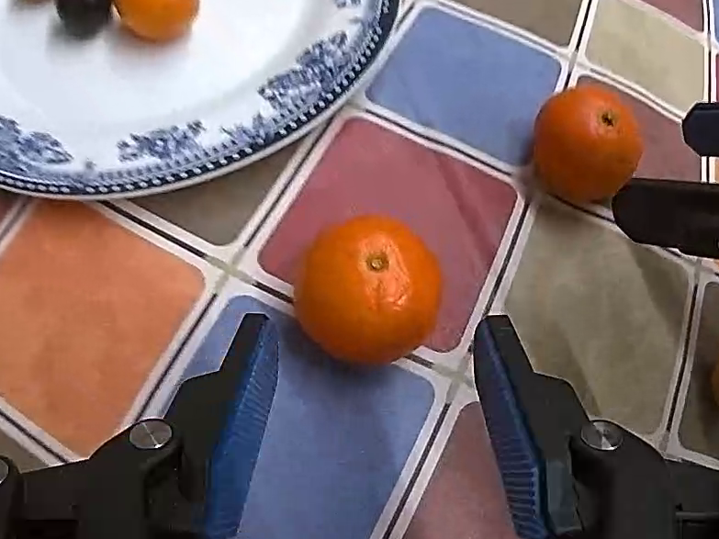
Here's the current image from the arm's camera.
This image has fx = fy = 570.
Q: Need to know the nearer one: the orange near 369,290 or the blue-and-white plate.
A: the orange
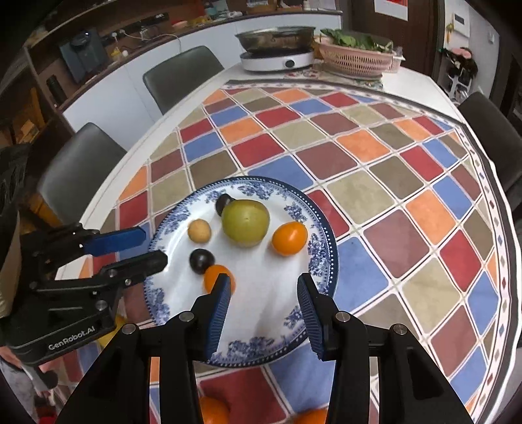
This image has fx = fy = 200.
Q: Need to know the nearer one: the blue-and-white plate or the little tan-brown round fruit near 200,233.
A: the blue-and-white plate
